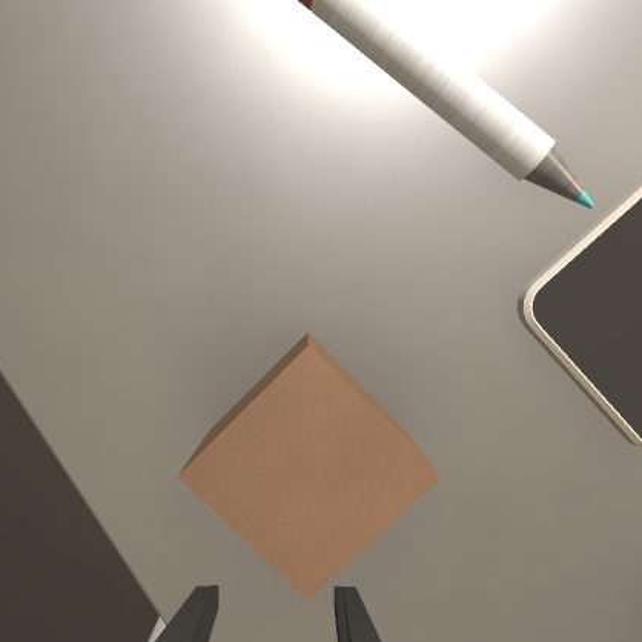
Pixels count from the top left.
- In the tool frame, what's the up-or-down component of the offset to the marker from the tool axis?
- up by 14.7 centimetres
- How far should the end effector advance along its axis to be level with the point at (140, 378)?
- 1.8 centimetres
- am i left of the marker
True or false?
- true
- Teleop check — nudging the hand 4 centimetres forward, would it still be short of the point at (496, 314)? True or false?
- false
- Which way is the point at (616, 532), left or right of the gripper jaws?
- right
